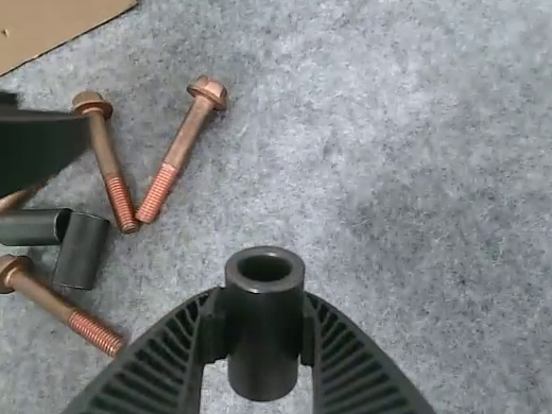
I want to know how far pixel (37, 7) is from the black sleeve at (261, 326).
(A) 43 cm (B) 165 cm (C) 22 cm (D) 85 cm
(C)
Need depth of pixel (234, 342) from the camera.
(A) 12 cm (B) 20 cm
(A)
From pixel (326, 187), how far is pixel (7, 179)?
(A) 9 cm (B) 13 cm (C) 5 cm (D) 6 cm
(B)
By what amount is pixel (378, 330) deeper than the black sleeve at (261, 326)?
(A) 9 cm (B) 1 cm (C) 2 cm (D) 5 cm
(A)
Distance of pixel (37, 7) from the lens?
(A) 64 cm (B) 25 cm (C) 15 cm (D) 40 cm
(B)
